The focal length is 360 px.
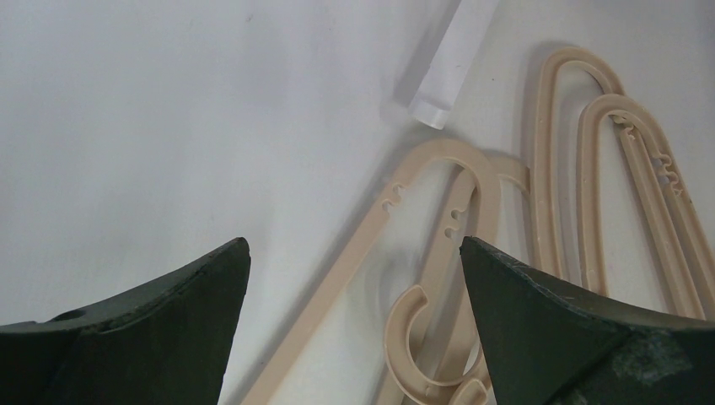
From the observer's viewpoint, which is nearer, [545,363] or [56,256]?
[545,363]

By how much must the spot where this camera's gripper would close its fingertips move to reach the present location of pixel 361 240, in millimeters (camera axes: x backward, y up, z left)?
(-110, -9, -3)

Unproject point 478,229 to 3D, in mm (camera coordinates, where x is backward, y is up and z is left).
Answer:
(-259, -19, -85)

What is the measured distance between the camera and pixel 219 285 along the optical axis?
0.116 m

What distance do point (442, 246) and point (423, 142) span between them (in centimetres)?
8.1

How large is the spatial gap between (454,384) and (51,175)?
0.313 m

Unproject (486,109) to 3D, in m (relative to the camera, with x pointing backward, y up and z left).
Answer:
(-0.295, 0.077, -0.104)

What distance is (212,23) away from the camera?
298 millimetres

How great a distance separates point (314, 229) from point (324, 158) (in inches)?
2.18

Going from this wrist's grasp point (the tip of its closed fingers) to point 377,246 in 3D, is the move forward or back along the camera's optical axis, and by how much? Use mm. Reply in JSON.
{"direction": "forward", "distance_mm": 112}

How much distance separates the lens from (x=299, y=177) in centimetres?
27.0

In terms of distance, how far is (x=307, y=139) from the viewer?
0.278 meters

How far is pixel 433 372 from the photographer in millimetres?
234

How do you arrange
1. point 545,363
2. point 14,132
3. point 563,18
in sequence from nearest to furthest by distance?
point 545,363 < point 14,132 < point 563,18

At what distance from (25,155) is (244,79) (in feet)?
0.545

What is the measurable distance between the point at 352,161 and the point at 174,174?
0.431ft

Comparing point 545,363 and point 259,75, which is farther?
point 259,75

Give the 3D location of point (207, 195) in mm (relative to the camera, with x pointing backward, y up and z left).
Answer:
(-262, 6, 110)

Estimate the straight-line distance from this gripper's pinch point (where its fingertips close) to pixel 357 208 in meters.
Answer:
0.120

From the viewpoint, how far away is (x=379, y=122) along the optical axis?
28.6 centimetres

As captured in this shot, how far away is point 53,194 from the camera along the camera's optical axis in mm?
254

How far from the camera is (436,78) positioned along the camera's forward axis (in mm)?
282

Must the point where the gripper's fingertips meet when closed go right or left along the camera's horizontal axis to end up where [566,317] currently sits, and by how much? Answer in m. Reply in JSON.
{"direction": "right", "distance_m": 0.045}

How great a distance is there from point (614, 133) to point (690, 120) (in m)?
0.073

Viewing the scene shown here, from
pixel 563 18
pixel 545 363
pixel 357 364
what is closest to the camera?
pixel 545 363

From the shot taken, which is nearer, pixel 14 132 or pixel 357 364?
pixel 357 364

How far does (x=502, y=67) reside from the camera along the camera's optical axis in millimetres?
306
